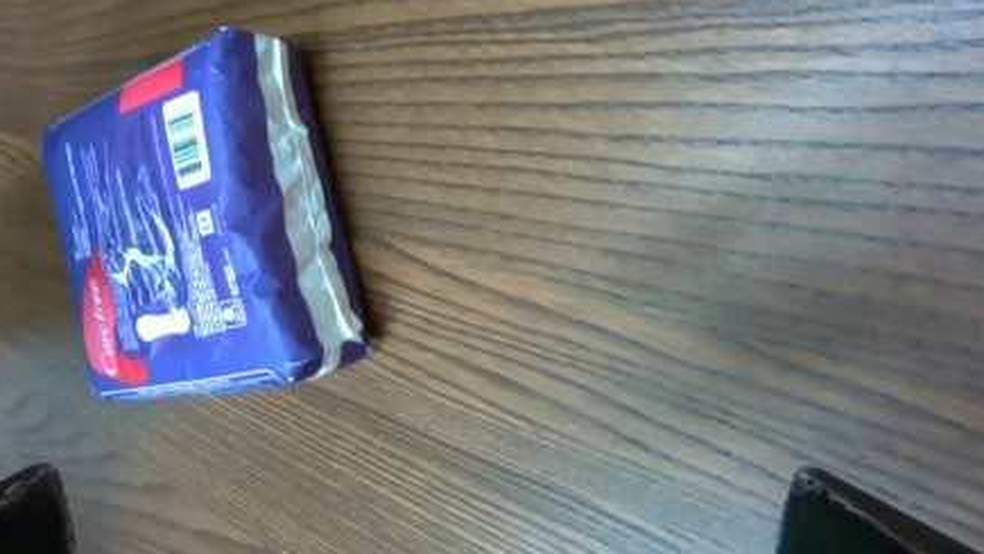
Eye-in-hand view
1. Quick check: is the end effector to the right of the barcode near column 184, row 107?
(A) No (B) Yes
B
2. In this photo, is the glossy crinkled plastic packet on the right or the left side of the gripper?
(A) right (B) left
B
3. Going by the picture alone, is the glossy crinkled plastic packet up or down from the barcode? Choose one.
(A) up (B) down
B
